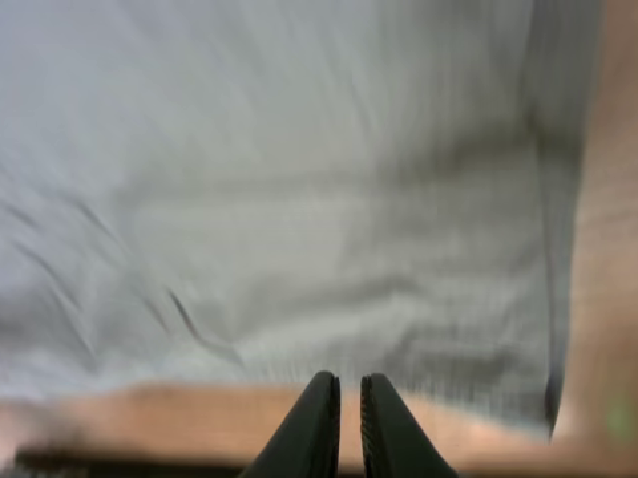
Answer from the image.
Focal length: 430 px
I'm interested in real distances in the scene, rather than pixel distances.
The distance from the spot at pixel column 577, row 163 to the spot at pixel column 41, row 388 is 19 inches.
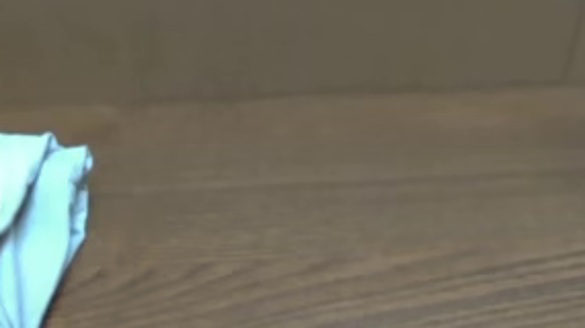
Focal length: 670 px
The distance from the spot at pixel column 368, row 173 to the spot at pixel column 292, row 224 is 4 inches.
